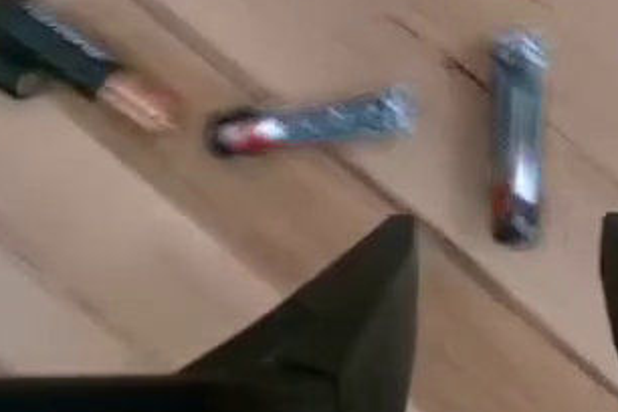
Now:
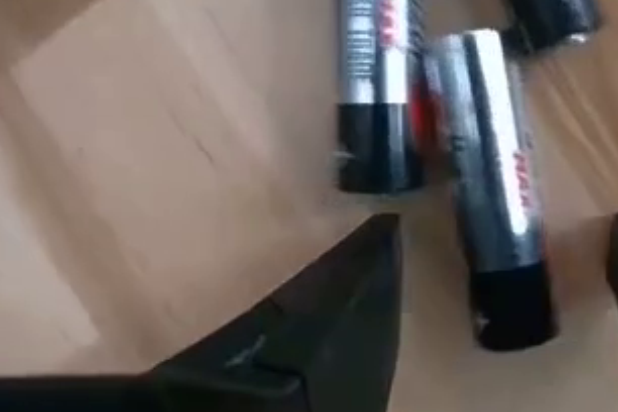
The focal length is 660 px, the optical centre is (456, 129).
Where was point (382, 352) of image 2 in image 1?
on the gripper
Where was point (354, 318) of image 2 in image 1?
on the gripper
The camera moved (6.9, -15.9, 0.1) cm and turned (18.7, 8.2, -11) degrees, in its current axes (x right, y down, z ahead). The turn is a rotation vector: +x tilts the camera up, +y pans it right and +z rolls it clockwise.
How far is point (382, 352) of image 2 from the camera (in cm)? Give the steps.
In image 1: it moves with the camera, so can't triangulate
Depth by eye ≈ 8.5 cm
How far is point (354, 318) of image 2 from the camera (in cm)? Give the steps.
In image 1: it moves with the camera, so can't triangulate
Depth by eye ≈ 7.0 cm
